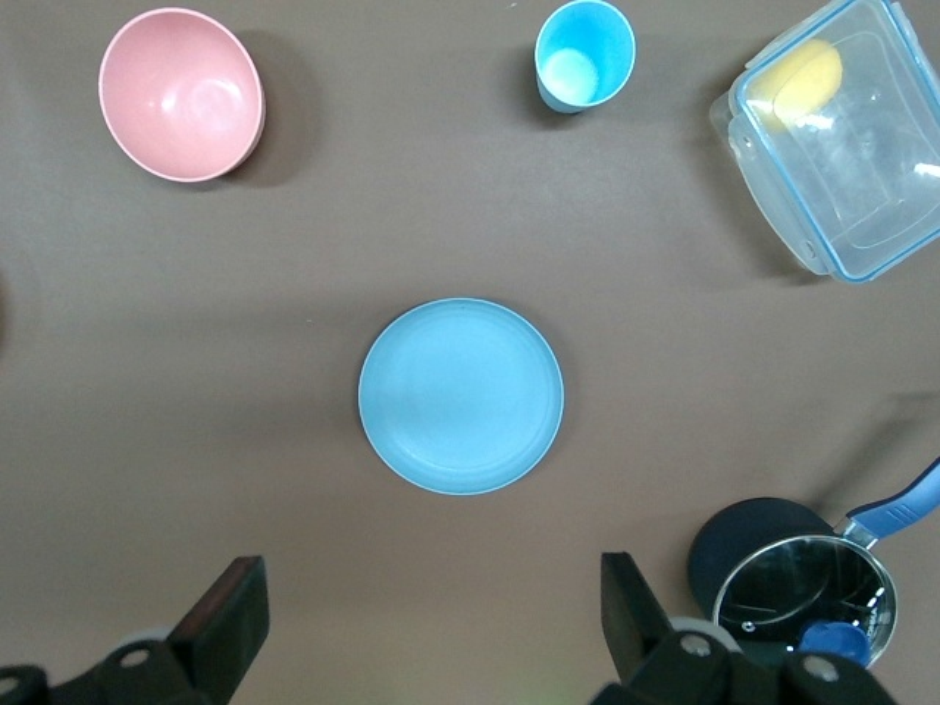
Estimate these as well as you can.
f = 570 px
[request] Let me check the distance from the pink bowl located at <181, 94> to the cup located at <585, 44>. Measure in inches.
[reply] about 14 inches
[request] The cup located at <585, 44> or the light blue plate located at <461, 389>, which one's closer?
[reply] the cup
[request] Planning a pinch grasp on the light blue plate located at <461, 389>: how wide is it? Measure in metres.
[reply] about 0.20 metres
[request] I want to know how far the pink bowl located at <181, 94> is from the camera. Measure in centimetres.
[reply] about 51 centimetres
